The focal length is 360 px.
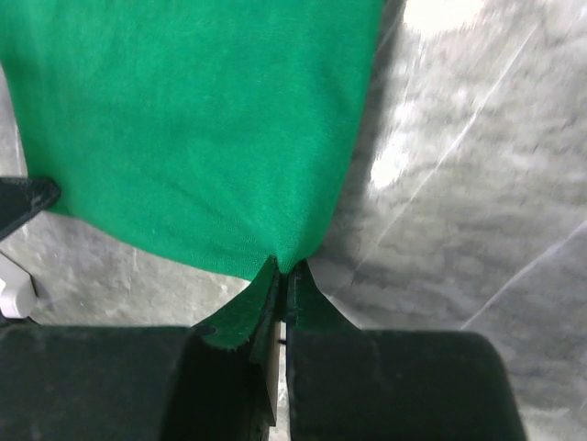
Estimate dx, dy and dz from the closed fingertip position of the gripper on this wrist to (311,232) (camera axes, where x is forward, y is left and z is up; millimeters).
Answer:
(-17, -9, 13)

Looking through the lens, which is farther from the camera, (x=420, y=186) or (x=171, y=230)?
(x=171, y=230)

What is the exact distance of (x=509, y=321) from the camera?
0.372ft

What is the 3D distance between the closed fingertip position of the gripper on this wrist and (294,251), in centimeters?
1.7

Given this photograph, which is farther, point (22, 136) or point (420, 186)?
point (22, 136)

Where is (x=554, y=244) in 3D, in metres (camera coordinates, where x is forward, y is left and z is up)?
(0.099, -0.071, -0.007)

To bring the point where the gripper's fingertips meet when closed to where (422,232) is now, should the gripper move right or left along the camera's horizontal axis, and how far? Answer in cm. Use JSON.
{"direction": "right", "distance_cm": 4.5}

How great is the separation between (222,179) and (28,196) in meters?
0.153

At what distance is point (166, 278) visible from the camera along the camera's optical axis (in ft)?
0.693

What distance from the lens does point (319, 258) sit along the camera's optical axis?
14.5cm

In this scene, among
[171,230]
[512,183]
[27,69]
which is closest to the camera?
[512,183]

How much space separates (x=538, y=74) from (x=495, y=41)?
1.4 cm

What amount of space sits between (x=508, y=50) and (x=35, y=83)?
0.781 feet

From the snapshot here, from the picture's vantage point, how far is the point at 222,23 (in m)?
0.125

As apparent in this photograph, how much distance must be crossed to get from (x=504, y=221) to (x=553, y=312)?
0.101 ft

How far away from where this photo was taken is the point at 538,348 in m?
0.111

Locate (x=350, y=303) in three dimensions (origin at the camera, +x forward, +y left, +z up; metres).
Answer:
(0.145, -0.020, -0.034)

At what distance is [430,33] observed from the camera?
3.88 inches

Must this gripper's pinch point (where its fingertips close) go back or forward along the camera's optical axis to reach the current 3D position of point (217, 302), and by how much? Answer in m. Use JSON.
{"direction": "forward", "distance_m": 0.043}

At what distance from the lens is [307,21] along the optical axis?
0.357 ft

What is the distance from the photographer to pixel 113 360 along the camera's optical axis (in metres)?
0.032

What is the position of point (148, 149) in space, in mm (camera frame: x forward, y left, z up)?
(170, 72, 33)

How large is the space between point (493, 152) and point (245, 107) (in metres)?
0.084

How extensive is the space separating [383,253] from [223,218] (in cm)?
7.1

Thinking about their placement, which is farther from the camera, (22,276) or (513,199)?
(22,276)

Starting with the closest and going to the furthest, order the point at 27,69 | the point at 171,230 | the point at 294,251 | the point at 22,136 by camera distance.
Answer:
1. the point at 294,251
2. the point at 171,230
3. the point at 27,69
4. the point at 22,136

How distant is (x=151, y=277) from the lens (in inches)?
8.61
